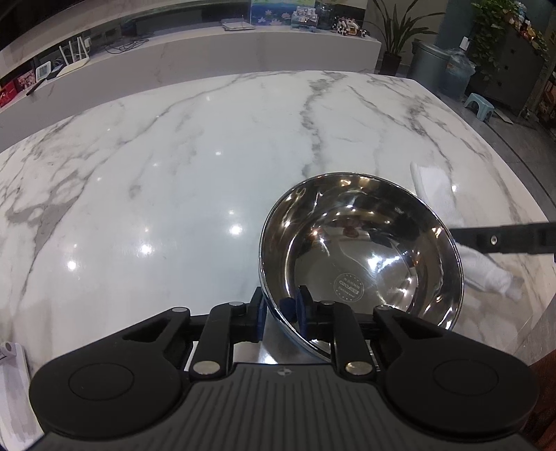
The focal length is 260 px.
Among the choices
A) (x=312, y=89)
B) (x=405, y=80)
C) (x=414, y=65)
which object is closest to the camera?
(x=312, y=89)

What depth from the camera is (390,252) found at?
0.176m

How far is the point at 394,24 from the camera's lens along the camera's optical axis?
3.785 feet

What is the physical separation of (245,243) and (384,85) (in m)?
0.485

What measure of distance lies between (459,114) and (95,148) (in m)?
2.106

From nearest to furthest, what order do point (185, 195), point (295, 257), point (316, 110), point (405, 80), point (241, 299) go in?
point (295, 257) → point (241, 299) → point (185, 195) → point (316, 110) → point (405, 80)

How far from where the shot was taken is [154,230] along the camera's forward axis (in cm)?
21.6

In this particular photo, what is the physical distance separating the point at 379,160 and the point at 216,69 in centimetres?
121.2

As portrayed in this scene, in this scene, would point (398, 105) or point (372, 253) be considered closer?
point (372, 253)

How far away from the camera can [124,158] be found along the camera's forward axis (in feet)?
0.885

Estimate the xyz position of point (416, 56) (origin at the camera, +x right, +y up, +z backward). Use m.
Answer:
(0.902, 1.190, -1.293)

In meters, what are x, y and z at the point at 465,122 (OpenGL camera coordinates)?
(0.407, 0.243, -0.436)

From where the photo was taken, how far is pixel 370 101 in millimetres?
402

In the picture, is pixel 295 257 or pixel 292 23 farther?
pixel 292 23

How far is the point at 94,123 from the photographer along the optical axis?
31.7cm

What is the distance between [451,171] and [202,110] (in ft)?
1.228

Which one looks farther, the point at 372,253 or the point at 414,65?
the point at 414,65

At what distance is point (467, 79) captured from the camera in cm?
142.3

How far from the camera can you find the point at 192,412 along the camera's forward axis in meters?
0.042

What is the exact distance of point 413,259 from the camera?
0.551ft

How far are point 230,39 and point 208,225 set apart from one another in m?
1.258

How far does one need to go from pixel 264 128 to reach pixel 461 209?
0.274 m

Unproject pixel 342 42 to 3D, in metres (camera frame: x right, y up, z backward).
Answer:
(0.342, 1.088, -1.174)
